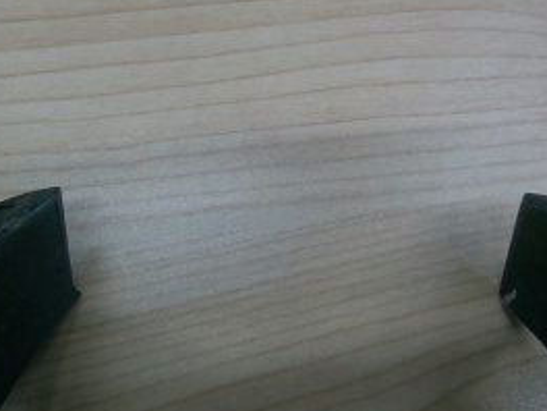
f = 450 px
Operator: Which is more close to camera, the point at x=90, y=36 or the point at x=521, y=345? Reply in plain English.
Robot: Comparing the point at x=90, y=36 with the point at x=521, y=345, the nearer to the camera is the point at x=521, y=345.
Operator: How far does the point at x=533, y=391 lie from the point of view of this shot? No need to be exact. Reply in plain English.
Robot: The distance from the camera to the point at x=533, y=391 is 93 mm.
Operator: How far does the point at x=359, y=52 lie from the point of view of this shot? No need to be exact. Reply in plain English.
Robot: The point at x=359, y=52 is at a depth of 124 mm.
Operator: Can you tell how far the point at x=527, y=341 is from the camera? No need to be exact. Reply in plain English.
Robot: The z-distance from the camera to the point at x=527, y=341 is 97 mm.
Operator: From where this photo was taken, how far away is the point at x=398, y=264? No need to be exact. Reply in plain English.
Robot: The estimated depth of the point at x=398, y=264 from the camera is 101 mm.
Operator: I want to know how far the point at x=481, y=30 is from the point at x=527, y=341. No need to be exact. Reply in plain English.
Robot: The point at x=527, y=341 lies at a distance from the point at x=481, y=30 of about 85 mm.
